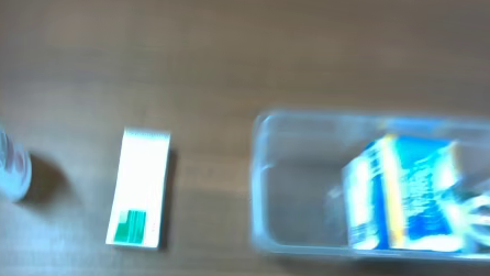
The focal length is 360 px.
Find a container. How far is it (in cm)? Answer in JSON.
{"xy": [308, 141], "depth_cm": 38.0}
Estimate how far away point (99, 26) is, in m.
0.48
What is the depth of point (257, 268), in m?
0.38
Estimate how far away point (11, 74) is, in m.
0.44
